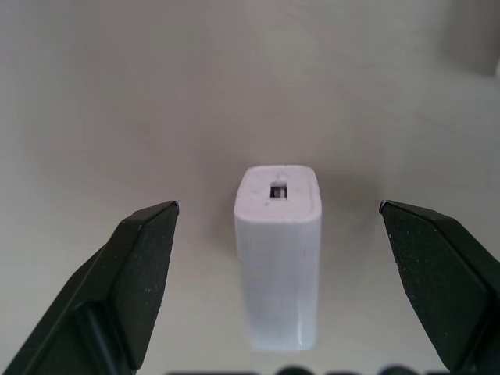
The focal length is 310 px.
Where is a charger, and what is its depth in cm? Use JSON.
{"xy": [278, 249], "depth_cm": 8.0}
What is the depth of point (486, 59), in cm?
8.3
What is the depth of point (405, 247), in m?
0.088
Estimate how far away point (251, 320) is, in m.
0.092
